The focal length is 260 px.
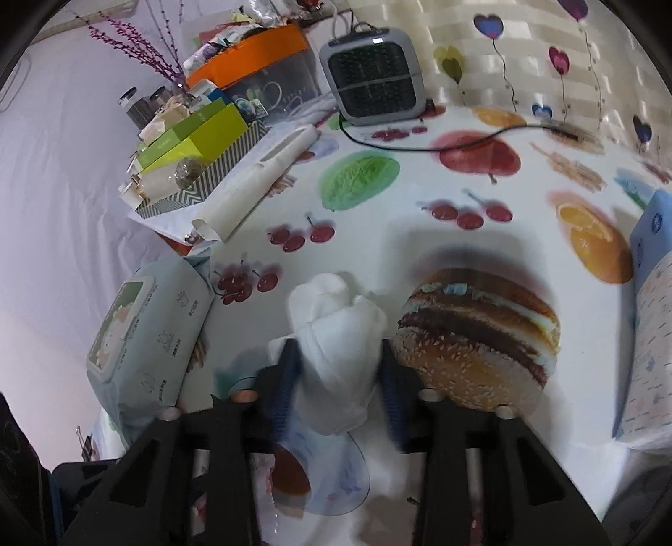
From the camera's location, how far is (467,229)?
15.7cm

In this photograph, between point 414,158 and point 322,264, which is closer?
point 322,264

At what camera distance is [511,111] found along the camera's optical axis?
22.9cm

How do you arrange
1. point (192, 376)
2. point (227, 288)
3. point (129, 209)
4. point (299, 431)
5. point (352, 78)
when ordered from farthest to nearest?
1. point (129, 209)
2. point (352, 78)
3. point (227, 288)
4. point (192, 376)
5. point (299, 431)

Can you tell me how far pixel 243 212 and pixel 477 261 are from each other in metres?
0.23

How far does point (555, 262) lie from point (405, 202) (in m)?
0.12

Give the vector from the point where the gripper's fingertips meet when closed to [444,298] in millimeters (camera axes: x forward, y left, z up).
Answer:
(8, -62, 27)

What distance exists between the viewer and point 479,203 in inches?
6.53

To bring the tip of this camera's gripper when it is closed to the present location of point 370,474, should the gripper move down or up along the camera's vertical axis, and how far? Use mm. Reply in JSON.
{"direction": "down", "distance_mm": 57}

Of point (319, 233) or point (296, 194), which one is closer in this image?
point (319, 233)

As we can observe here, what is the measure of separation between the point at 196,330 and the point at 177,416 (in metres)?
0.14

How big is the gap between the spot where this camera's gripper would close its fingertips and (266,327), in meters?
0.07

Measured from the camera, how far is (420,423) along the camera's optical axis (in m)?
0.07

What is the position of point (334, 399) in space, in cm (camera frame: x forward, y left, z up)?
(10.0, 0.0, -4.9)

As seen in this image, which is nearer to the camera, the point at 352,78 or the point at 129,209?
the point at 352,78

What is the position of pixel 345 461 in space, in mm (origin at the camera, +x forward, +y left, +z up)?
(107, -6, -90)

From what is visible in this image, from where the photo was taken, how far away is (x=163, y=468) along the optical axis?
0.137 ft

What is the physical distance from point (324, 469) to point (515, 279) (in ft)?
0.49

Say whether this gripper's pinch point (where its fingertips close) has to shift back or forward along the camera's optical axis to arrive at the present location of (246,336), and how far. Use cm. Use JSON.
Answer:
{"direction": "forward", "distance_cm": 4.7}

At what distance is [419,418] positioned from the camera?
6.9 cm

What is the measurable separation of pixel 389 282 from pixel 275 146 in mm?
266

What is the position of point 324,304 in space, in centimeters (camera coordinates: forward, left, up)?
(12.8, 0.5, -1.1)

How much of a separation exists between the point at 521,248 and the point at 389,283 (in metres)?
0.09

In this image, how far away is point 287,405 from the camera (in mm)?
83

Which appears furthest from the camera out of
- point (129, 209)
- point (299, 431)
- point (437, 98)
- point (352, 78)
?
point (129, 209)

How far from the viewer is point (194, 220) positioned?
240 mm

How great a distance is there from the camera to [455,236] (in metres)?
0.16
